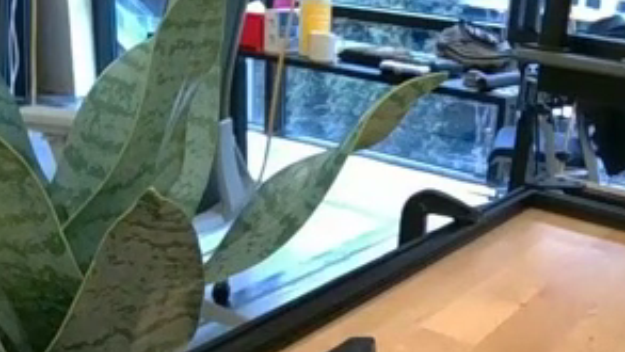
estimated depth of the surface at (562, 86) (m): 1.067
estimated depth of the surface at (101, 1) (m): 4.145
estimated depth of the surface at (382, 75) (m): 2.076
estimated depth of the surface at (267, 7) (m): 2.302
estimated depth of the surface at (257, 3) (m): 2.339
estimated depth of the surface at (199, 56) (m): 0.206
